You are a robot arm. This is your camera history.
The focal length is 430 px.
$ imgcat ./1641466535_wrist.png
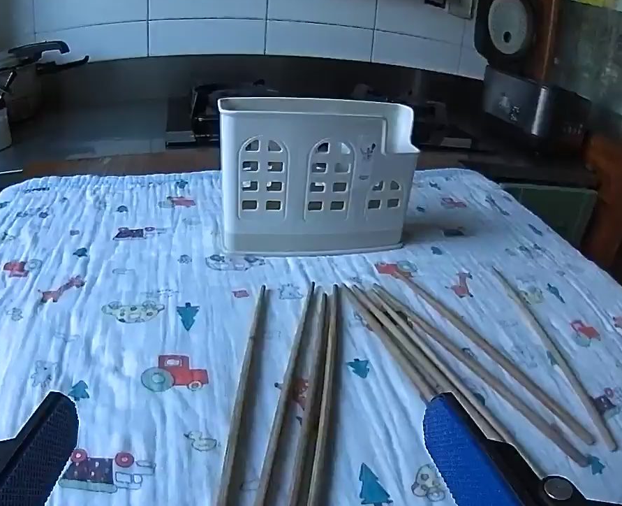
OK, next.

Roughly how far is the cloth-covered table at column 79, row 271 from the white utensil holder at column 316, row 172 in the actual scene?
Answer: about 242 millimetres
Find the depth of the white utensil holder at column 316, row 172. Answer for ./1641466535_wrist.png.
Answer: about 389 millimetres
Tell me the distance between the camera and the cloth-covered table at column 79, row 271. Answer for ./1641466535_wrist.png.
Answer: about 367 millimetres
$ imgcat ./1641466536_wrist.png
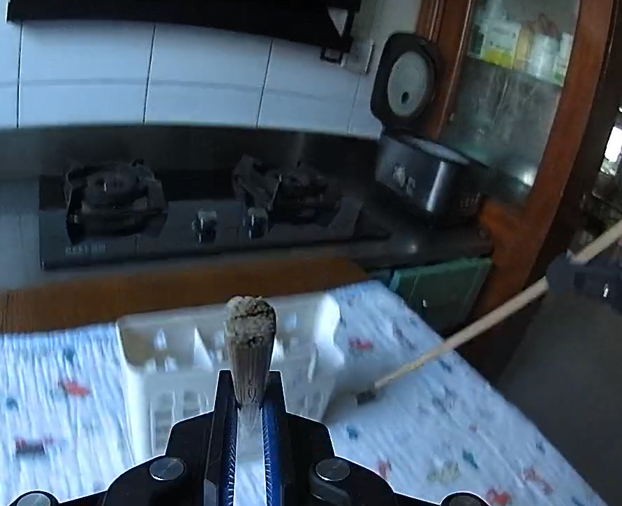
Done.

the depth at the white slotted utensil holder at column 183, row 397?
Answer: about 293 millimetres
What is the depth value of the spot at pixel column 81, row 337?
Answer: about 459 millimetres
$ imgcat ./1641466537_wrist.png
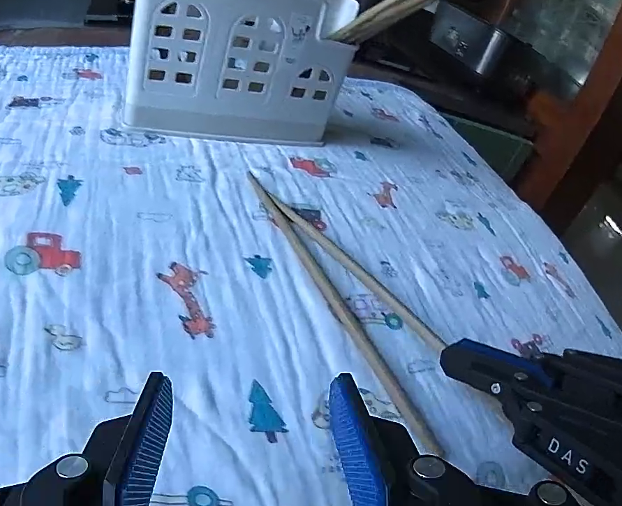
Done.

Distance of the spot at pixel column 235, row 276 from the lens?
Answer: about 251 millimetres
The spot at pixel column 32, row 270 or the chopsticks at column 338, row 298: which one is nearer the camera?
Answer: the spot at pixel column 32, row 270
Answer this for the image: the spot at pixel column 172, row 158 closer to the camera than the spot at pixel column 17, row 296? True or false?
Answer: false
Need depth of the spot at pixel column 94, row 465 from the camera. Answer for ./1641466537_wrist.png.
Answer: about 71 millimetres
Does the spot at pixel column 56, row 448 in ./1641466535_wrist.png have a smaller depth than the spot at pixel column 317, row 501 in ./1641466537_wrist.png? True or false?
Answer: true
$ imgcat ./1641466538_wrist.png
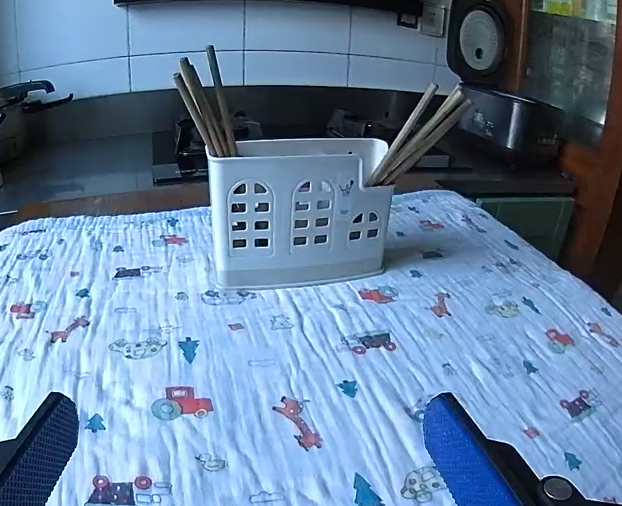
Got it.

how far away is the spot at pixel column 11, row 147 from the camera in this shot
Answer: about 862 millimetres
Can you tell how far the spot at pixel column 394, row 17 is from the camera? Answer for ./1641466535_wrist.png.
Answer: about 1173 millimetres
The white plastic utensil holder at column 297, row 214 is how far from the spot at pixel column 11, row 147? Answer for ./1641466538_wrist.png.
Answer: about 876 millimetres
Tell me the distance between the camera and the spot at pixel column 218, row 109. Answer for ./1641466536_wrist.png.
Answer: about 1112 millimetres
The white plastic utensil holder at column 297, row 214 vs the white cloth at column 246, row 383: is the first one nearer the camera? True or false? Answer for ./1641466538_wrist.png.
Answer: false
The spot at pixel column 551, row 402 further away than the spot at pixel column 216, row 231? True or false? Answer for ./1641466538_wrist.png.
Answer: false
